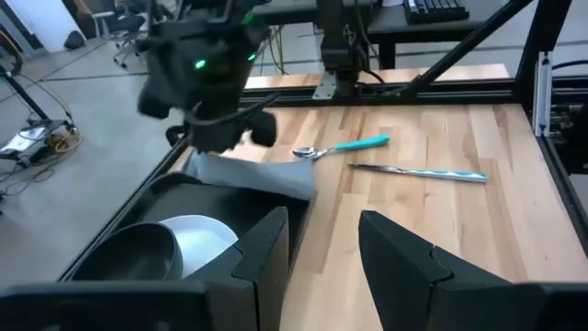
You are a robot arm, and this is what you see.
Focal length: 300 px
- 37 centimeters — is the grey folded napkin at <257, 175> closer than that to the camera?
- no
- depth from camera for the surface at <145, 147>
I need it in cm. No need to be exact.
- 243 centimeters
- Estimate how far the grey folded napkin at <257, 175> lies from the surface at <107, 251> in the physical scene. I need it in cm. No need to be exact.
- 25 centimeters
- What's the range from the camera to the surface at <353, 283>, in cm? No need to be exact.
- 40 centimeters
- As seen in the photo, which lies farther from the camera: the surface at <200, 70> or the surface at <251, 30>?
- the surface at <251, 30>
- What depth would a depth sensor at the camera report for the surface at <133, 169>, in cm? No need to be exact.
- 223 centimeters
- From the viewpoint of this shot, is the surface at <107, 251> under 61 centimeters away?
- yes
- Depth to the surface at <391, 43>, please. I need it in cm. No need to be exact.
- 90 centimeters
